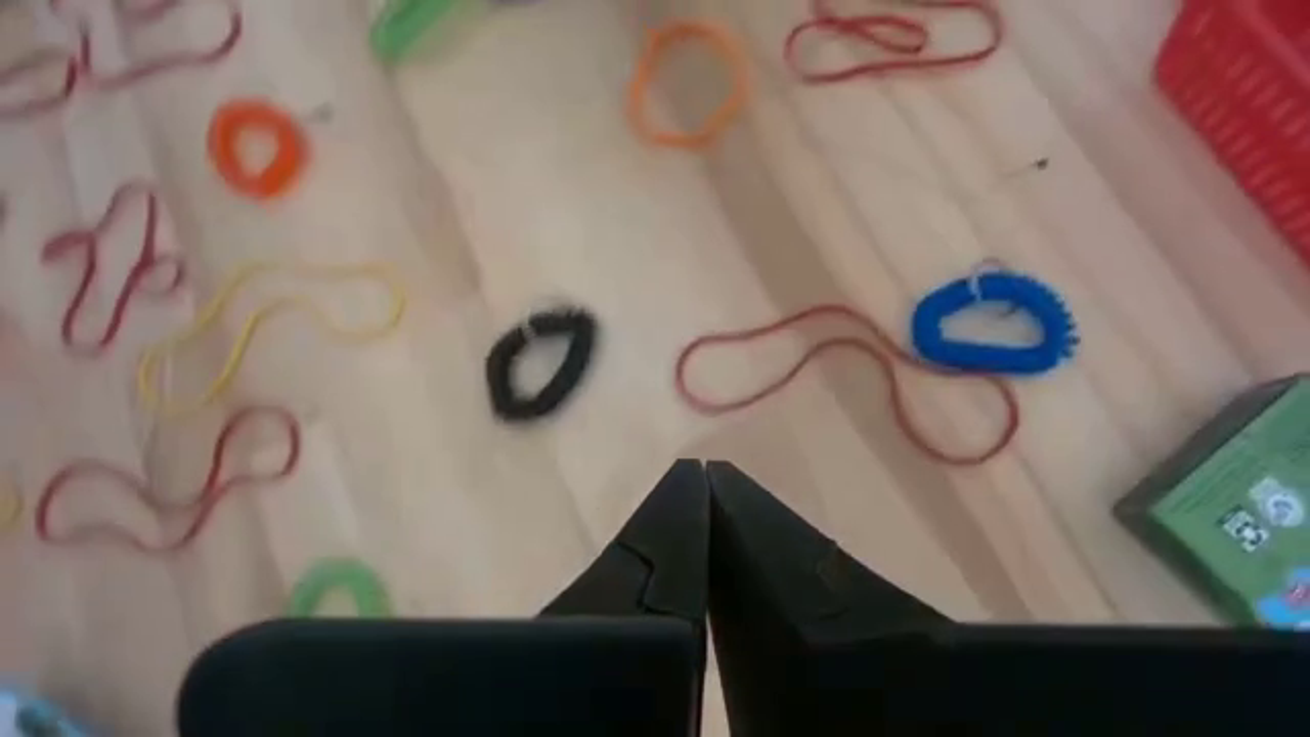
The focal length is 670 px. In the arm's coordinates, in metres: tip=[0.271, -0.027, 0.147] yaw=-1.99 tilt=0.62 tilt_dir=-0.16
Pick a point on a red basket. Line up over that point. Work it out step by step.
Red basket: pixel (1235, 58)
Where the gripper would land: (749, 513)
Gap right in the image ≈ 0.177 m
Gap up in the image ≈ 0.156 m
Image right, in the arm's axes = (cos(yaw), sin(yaw)) = (cos(-1.99), sin(-1.99)) = (-0.407, -0.913)
Image up, in the arm's axes = (-sin(yaw), cos(yaw)) = (0.913, -0.407)
Move = gap right × image right + gap up × image up = 0.177 × (-0.407, -0.913) + 0.156 × (0.913, -0.407) = (0.070, -0.225) m
Goal = tip + move = (0.271, -0.027) + (0.070, -0.225) = (0.341, -0.252) m
Distance to move = √(0.070² + (-0.225)²) = 0.236 m
Lined up before moving (within 0.02 m)? 0.236 ≥ 0.02, so no
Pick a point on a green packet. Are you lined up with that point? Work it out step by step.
Green packet: pixel (1212, 510)
Where the gripper would land: (749, 513)
Gap right in the image ≈ 0.151 m
Gap up in the image ≈ 0.000 m
Image right, in the arm's axes = (cos(yaw), sin(yaw)) = (cos(-1.99), sin(-1.99)) = (-0.407, -0.913)
Image up, in the arm's axes = (-sin(yaw), cos(yaw)) = (0.913, -0.407)
Move = gap right × image right + gap up × image up = 0.151 × (-0.407, -0.913) + 0.000 × (0.913, -0.407) = (-0.061, -0.138) m
Goal = tip + move = (0.271, -0.027) + (-0.061, -0.138) = (0.210, -0.165) m
Distance to move = √((-0.061)² + (-0.138)²) = 0.151 m
Lined up (within 0.02 m)? 0.151 ≥ 0.02, so no
